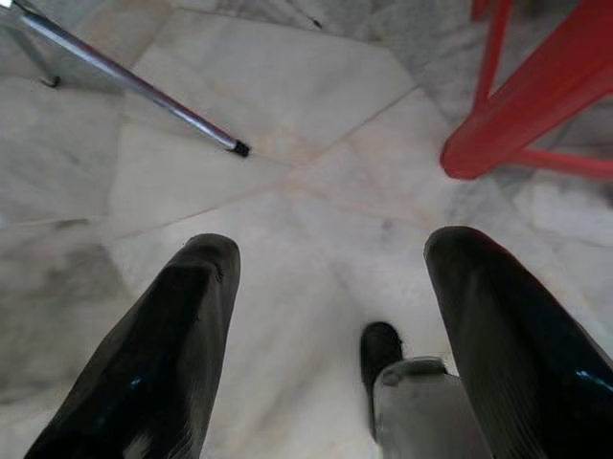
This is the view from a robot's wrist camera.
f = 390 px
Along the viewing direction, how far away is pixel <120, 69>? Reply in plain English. From the lens, pixel <120, 69> is about 49.9 cm away.
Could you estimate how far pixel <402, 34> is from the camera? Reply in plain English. Pixel <402, 34> is at a depth of 70.6 cm.
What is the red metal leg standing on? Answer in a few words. On the stone floor
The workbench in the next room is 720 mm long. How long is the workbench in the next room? The workbench in the next room is 720 mm long.
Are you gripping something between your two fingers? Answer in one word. No
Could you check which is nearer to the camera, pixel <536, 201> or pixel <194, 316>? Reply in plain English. Checking pixel <536, 201> against pixel <194, 316>, the one with less depth is pixel <194, 316>.
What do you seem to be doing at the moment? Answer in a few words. Moving above a floor, holding nothing
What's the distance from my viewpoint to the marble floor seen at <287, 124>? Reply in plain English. The marble floor seen at <287, 124> lies at roughly 69.7 cm from the camera.
